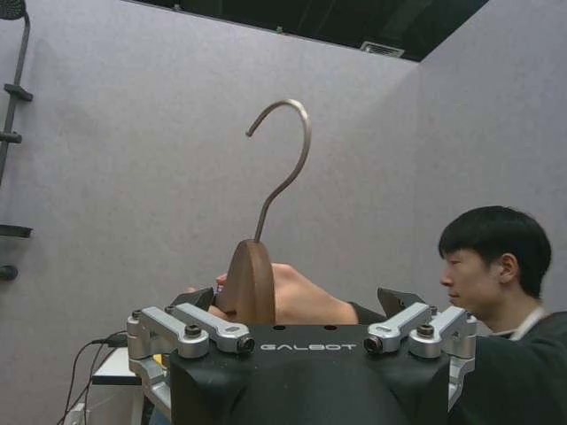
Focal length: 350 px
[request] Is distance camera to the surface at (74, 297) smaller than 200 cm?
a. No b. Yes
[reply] b
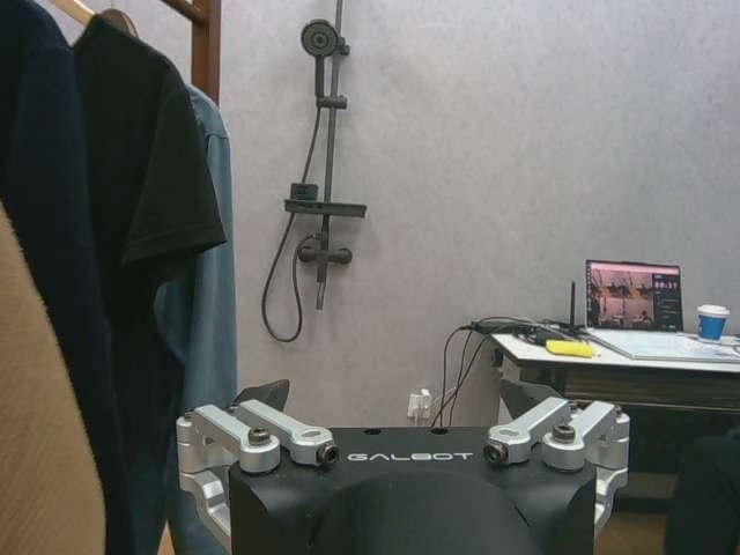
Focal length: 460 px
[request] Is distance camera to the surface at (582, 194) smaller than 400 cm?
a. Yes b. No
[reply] a
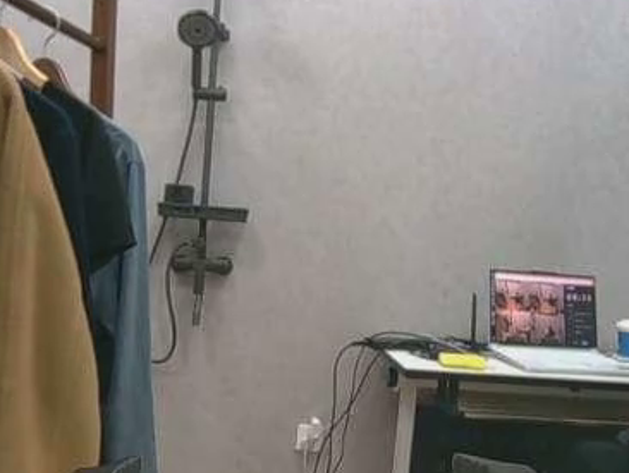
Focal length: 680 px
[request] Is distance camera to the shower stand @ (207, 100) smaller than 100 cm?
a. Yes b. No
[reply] b
